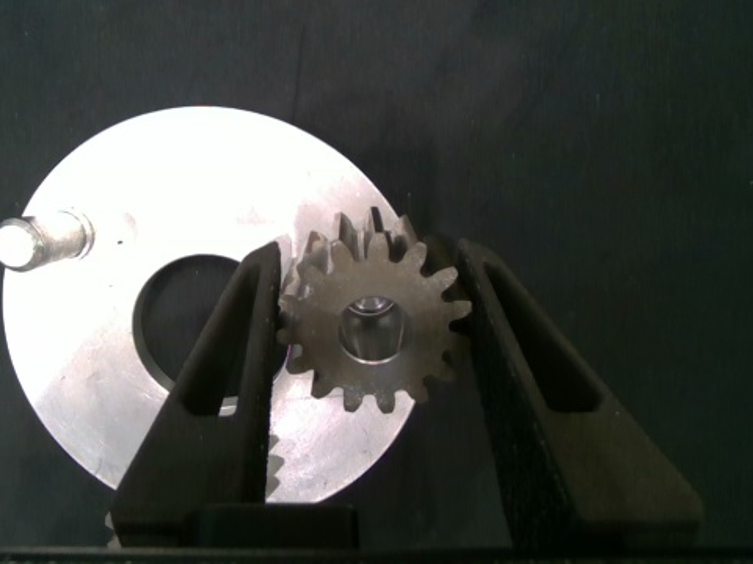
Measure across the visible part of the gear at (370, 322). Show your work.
Actual size ≈ 4.1 cm
Edge pixels: (349, 411), (394, 225)
Apparent size = √((394 - 349)² + (411 - 225)²) = 191 px
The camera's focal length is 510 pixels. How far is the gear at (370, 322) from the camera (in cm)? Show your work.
Depth = focal length · actual size / apparent size = 510 · 4.1 / 191 = 10.9 cm
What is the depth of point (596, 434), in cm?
7.2
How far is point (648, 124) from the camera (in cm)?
14.6
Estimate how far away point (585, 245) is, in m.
0.155
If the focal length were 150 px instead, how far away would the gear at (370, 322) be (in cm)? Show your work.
Depth = focal length · actual size / apparent size = 150 · 4.1 / 191 = 3.2 cm
